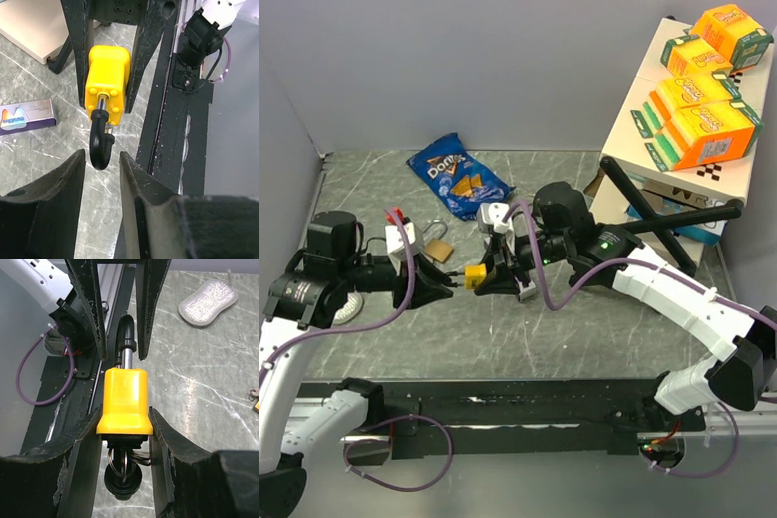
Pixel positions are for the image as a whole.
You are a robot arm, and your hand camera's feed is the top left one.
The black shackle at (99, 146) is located 0.03 m from the end effector's fingertips.
